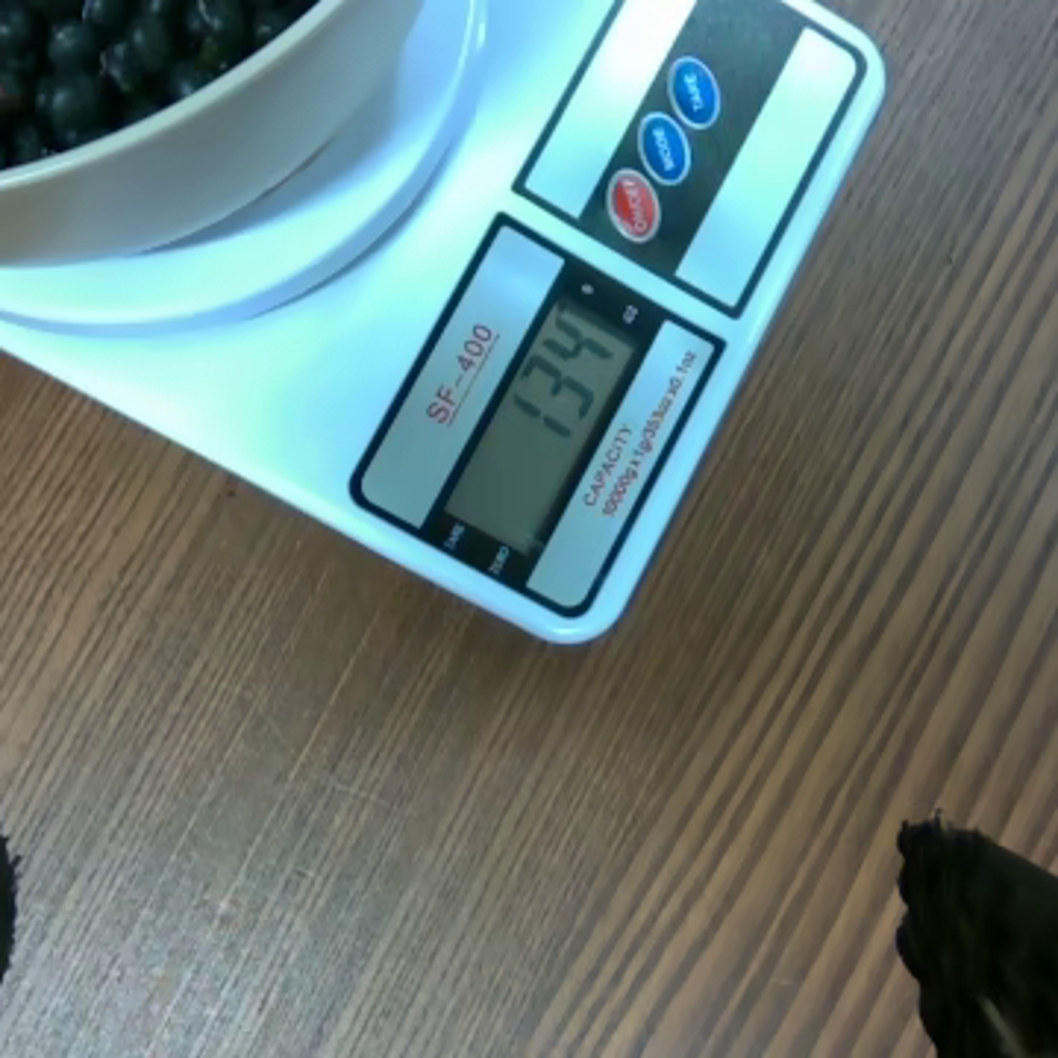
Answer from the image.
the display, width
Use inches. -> 0.8 inches
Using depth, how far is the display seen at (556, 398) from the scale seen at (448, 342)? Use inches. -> 1.0 inches
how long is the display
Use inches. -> 2.0 inches
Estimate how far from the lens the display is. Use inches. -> 7.9 inches
